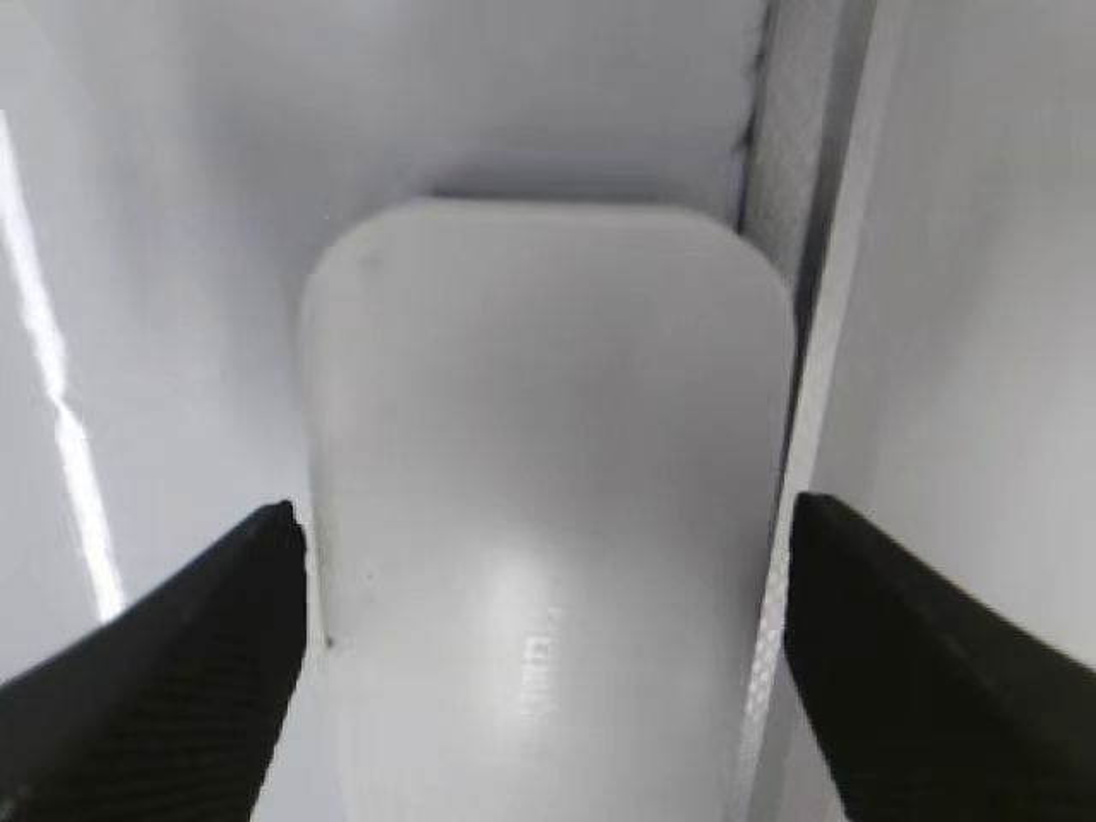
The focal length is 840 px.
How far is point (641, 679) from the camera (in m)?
0.13
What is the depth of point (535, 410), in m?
0.11
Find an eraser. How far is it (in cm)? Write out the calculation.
Pixel: (548, 396)
Edge pixels: (314, 511), (771, 511)
Size in pixels = 771 - 314 = 457 px
Actual size: about 6.5 cm
Distance from the camera = focal length * actual size / size in pixels = 840 * 6.5 / 457 = 11.9 cm
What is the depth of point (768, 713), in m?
0.18
